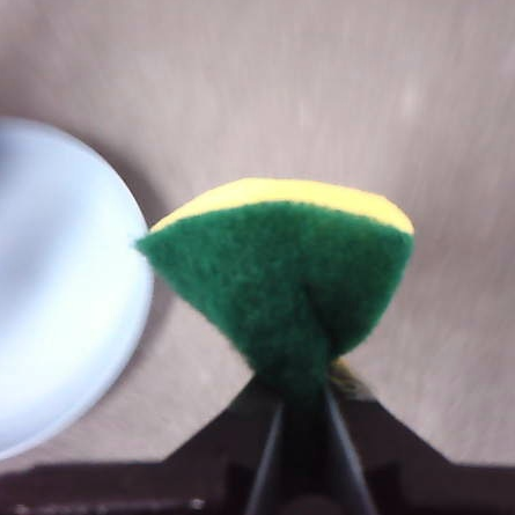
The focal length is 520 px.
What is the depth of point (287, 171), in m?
0.339
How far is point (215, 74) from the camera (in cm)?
35.9
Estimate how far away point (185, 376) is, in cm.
30.4
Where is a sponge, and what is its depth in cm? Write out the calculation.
Pixel: (289, 264)
Opposite edges: (219, 327), (358, 191)
Apparent size = √((358 − 219)² + (327 − 191)²) = 194 px
True size ≈ 4.1 cm
Distance = focal length × true size / apparent size = 520 × 4.1 / 194 = 11.0 cm
